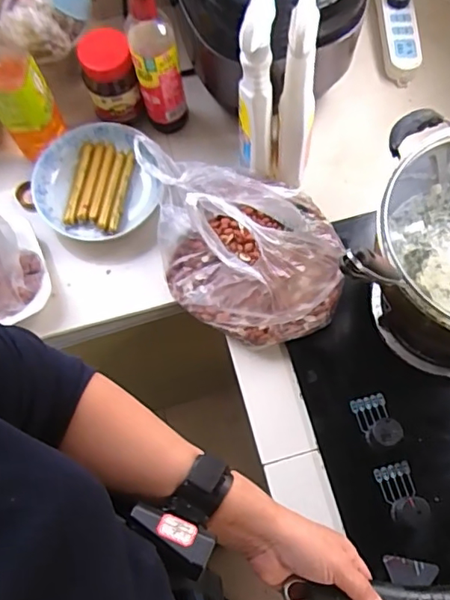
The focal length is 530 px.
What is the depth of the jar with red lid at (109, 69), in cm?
76.5
